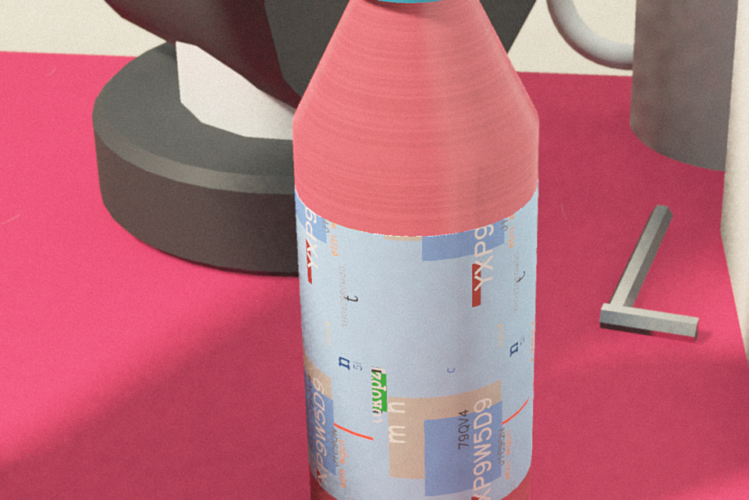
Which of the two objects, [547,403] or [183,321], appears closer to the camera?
[547,403]

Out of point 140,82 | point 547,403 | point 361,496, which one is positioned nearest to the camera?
point 361,496

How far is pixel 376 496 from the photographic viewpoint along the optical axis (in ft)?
1.38

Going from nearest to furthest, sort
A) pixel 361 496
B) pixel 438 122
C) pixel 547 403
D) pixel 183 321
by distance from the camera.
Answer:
pixel 438 122 < pixel 361 496 < pixel 547 403 < pixel 183 321

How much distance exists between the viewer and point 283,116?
0.56 meters

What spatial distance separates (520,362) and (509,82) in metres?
0.07

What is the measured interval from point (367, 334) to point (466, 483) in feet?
0.15

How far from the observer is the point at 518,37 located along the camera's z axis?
3.204 ft

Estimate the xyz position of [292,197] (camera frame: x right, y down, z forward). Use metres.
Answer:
(-0.025, -0.016, 0.537)

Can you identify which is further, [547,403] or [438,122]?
[547,403]

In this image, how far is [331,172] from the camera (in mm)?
384

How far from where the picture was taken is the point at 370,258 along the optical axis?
389mm

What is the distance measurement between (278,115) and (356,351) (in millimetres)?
171

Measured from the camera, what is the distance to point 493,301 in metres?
0.40

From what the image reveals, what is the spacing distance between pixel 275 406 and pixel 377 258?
0.12m

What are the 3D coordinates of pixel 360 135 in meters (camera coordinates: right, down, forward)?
(-0.003, -0.024, 0.379)

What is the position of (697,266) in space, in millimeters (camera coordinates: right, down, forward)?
(101, 5, 555)

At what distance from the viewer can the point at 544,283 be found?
1.798 feet

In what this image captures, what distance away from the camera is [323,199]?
0.39m

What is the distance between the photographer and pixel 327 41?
0.52 m

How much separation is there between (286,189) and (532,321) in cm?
14.0

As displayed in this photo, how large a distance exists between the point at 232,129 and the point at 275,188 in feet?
0.13

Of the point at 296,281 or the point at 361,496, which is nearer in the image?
the point at 361,496
